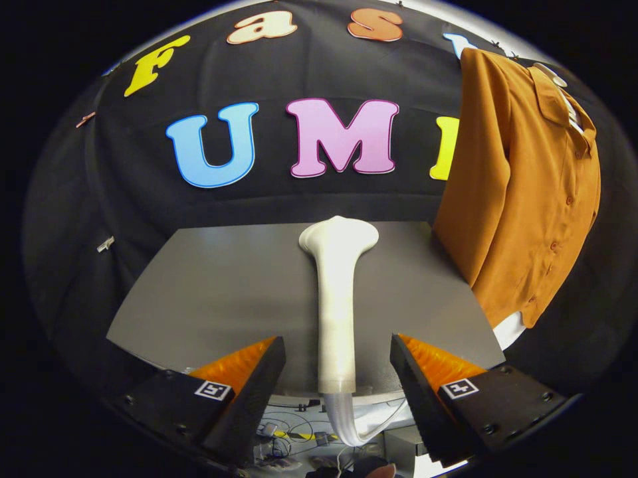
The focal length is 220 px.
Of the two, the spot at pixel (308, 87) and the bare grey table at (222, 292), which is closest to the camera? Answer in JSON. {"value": "bare grey table at (222, 292)"}
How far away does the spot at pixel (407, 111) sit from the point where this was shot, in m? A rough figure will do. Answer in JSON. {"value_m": 0.58}
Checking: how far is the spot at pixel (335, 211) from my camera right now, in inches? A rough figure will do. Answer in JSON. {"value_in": 31}
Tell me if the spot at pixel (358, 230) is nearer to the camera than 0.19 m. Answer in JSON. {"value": false}
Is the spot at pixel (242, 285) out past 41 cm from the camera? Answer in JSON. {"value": false}
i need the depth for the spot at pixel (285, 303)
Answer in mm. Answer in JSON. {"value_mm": 253}
